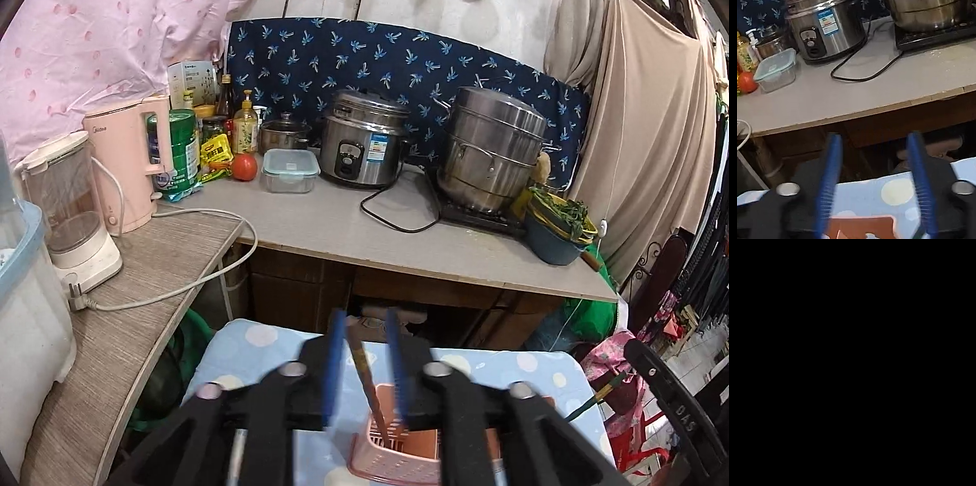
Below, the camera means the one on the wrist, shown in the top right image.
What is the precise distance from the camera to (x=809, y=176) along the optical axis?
92 millimetres

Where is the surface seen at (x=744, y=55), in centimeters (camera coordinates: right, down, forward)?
(-46.2, -24.2, 95.5)

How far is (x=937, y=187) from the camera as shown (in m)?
0.081

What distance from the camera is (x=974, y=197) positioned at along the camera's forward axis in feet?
0.233

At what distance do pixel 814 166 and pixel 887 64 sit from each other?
621mm

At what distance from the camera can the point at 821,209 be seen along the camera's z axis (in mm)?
79

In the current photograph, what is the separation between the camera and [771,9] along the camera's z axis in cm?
105.4

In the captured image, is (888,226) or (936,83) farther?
(936,83)

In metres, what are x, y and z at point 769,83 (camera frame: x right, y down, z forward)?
(-0.279, -0.107, 0.788)

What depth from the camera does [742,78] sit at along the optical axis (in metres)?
0.850

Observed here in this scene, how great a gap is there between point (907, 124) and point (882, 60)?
0.640 ft

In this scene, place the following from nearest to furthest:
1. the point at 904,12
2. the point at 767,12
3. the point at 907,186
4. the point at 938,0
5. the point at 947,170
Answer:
the point at 947,170, the point at 907,186, the point at 938,0, the point at 904,12, the point at 767,12

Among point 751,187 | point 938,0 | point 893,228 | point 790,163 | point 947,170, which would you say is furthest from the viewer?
point 790,163

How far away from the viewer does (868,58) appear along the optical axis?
29.92 inches

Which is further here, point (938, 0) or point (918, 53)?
point (918, 53)

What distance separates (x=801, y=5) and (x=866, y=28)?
33.3cm

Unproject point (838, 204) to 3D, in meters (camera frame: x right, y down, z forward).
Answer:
(-0.032, 0.144, 0.417)

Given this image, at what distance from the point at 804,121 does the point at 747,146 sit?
284 millimetres

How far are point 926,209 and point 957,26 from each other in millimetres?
672

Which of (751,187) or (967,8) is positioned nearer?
(967,8)

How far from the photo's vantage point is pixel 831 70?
78.6 cm

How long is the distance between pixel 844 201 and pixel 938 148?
29.01 inches

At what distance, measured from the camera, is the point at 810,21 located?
748mm
